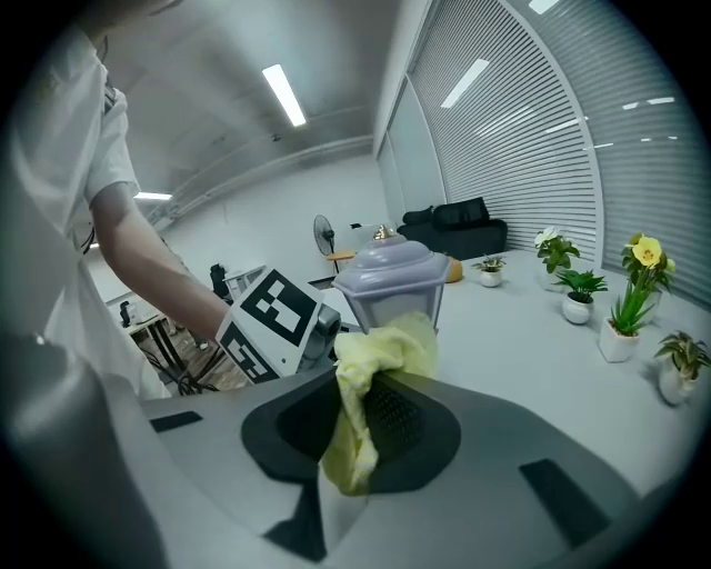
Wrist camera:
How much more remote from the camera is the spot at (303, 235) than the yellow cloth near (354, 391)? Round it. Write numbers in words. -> Three hundred fifty-two centimetres
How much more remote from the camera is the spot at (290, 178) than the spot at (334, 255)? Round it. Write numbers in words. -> One hundred seventeen centimetres
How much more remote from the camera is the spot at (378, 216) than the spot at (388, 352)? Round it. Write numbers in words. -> Three hundred forty centimetres
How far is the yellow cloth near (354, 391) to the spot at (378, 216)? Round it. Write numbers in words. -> Three hundred seventy-seven centimetres
